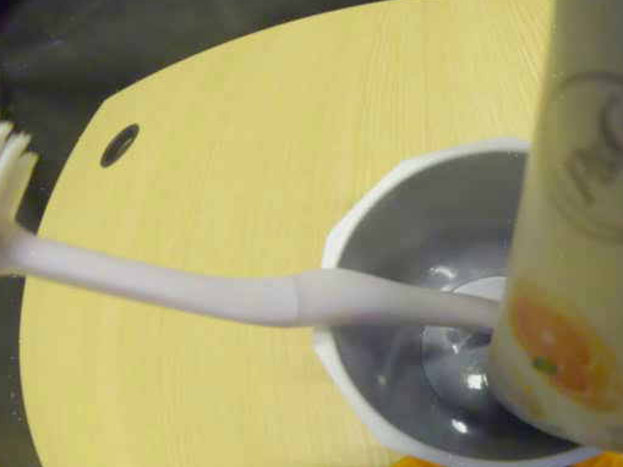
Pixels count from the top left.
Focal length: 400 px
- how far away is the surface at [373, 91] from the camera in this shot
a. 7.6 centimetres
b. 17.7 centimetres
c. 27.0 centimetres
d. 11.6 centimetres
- c. 27.0 centimetres
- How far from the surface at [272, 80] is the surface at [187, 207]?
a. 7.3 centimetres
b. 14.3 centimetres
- b. 14.3 centimetres
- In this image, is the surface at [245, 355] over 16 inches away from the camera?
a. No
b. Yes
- a. No
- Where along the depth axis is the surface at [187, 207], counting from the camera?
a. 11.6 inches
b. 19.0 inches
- a. 11.6 inches
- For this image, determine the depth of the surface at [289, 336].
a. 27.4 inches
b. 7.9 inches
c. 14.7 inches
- b. 7.9 inches
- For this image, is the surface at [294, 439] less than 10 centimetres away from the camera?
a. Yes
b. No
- b. No
